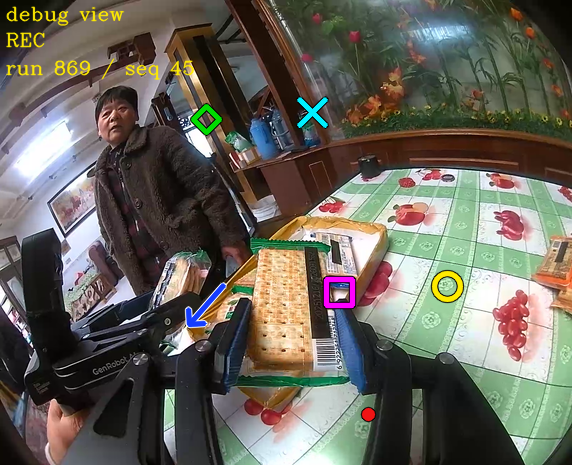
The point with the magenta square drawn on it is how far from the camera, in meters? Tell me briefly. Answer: 0.274 meters from the camera.
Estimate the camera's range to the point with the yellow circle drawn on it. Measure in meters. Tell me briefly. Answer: Estimated at 0.222 meters.
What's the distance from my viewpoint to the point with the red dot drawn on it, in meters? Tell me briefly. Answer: It's 0.150 meters away.
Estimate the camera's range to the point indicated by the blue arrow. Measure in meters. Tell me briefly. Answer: 0.290 meters.
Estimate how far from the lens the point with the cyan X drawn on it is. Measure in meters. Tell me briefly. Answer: I'd estimate 1.271 meters.
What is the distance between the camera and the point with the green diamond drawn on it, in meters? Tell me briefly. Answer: That's 1.876 meters.
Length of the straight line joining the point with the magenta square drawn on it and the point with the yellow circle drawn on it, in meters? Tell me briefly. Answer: Roughly 0.143 meters.
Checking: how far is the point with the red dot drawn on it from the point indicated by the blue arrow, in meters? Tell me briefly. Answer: roughly 0.266 meters
